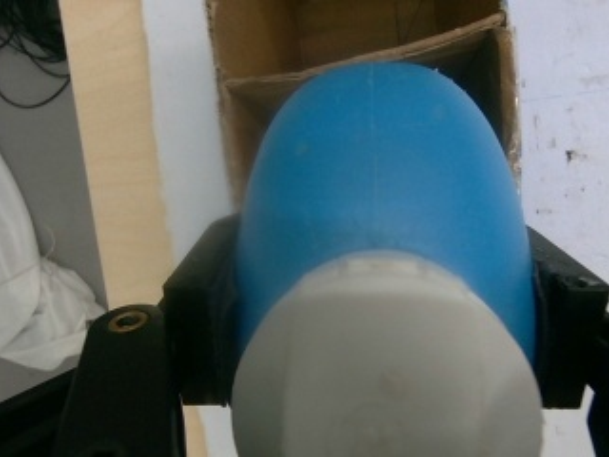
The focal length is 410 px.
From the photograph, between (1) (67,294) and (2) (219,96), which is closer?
(2) (219,96)

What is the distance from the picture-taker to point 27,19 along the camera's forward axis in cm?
108.5

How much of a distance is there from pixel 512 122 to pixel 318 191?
91mm

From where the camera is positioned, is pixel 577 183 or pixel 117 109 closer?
pixel 577 183

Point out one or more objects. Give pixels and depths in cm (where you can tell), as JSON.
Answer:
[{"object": "pale grey cap", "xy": [389, 372]}, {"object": "bottle", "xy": [379, 181], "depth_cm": 7.1}]

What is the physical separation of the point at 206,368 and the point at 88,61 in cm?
37.4

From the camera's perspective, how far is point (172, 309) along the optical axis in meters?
0.074

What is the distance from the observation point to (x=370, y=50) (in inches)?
11.50

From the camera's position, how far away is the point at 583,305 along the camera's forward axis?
68 mm

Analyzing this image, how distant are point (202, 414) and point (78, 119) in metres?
0.278

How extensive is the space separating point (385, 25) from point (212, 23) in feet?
0.603

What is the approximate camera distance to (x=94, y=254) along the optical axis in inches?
44.37

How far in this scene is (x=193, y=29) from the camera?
332mm

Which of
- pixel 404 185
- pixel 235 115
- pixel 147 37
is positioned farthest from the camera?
pixel 147 37

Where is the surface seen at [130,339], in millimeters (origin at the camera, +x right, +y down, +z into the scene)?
(-28, 18, 68)

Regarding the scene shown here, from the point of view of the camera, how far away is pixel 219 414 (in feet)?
1.138

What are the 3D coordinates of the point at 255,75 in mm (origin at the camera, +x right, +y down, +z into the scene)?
(-22, -69, 188)

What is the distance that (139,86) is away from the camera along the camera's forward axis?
1.159 ft
